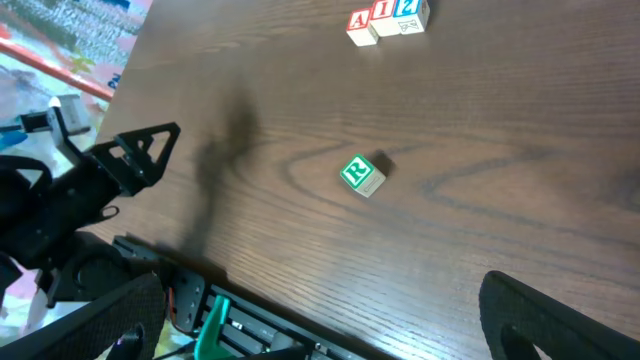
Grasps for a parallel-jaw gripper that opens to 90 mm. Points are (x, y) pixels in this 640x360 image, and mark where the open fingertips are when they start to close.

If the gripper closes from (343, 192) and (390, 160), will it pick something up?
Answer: Yes

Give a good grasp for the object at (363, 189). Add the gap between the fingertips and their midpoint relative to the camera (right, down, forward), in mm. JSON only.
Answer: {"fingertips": [[348, 194], [383, 159]], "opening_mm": 53, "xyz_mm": [52, -2, 348]}

